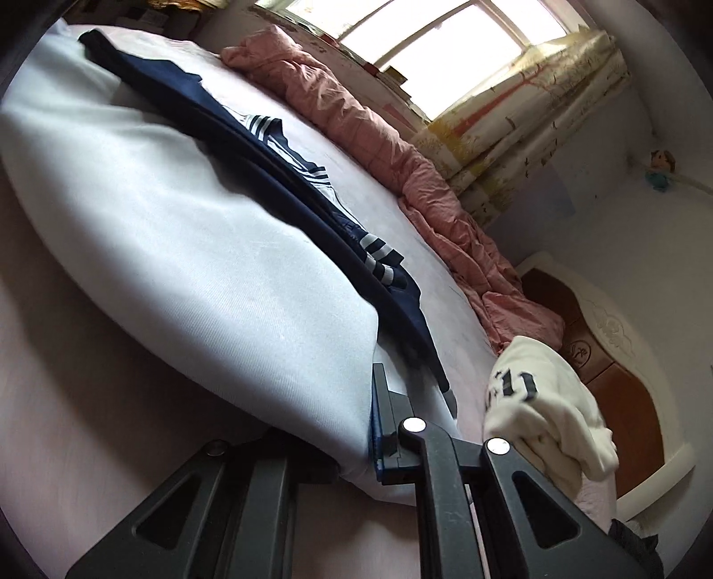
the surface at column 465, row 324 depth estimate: 22.1in
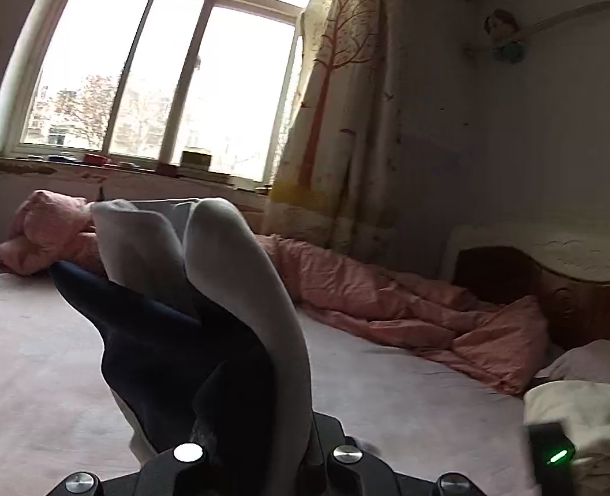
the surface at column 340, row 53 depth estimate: 51.7in
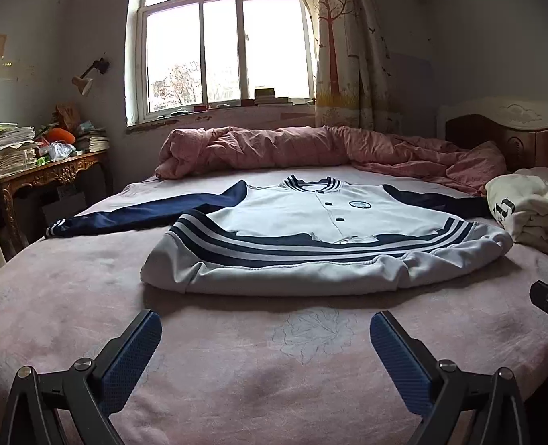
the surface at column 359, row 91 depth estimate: 49.8in
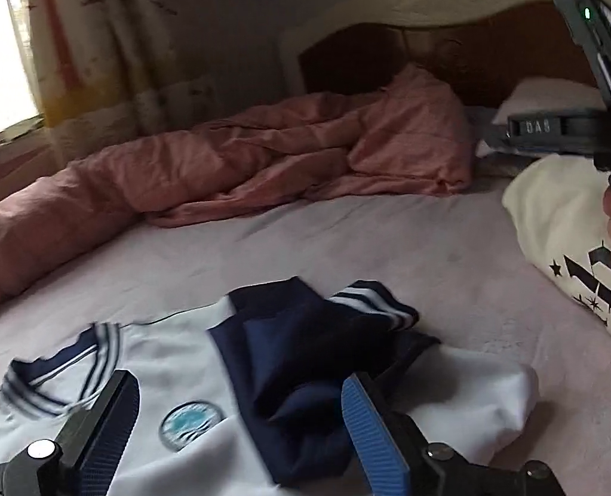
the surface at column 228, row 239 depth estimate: 24.2in
